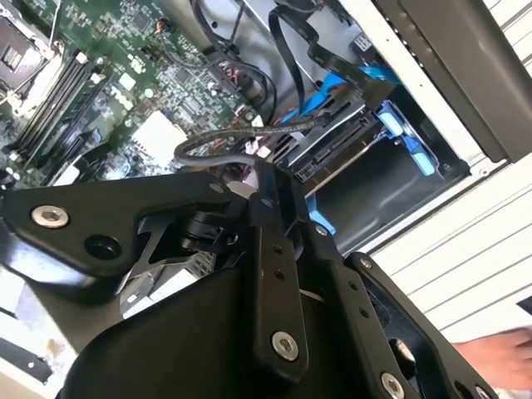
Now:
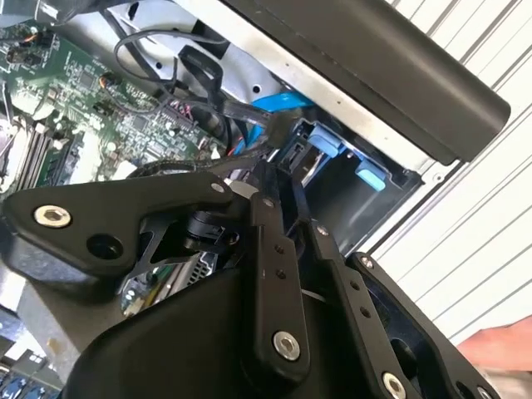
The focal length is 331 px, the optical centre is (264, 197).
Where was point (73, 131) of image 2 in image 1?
[112, 69]
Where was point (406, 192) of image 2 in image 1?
[447, 182]
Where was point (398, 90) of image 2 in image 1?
[475, 85]
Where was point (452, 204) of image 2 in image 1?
[452, 217]
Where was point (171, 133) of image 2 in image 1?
[212, 92]
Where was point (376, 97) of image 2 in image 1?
[454, 88]
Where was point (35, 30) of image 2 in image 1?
out of view
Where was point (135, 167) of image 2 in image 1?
[166, 119]
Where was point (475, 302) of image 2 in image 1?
[449, 312]
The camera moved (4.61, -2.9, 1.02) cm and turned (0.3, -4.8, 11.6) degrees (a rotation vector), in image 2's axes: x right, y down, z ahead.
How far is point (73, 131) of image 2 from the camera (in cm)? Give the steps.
Match in image 1: (112, 69)
Lens distortion: small
Corrected for the turn = (112, 69) rotated by (-0.3, 4.8, -11.6) degrees = (123, 105)
Shift in x = 123 − 73 = 50 px
Pixels from centre = 123 − 264 = -141 px
Depth = (focal length × move right − pixels from centre × move ahead) / shift = (331 × 4.61 − (-141) × 1.02) / 50 = (1525.91 − (-143.82)) / 50 = 1669.73 / 50 = 33.4 cm
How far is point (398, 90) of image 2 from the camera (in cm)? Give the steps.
Match in image 1: (475, 85)
Lens distortion: small
Corrected for the turn = (475, 85) rotated by (-0.3, 4.8, -11.6) degrees = (487, 35)
Shift in x = 487 − 398 = 89 px
Pixels from centre = 487 − 264 = 223 px
Depth = (focal length × move right − pixels from centre × move ahead) / shift = (331 × 4.61 − 223 × 1.02) / 89 = (1525.91 − 227.46) / 89 = 1298.45 / 89 = 14.6 cm
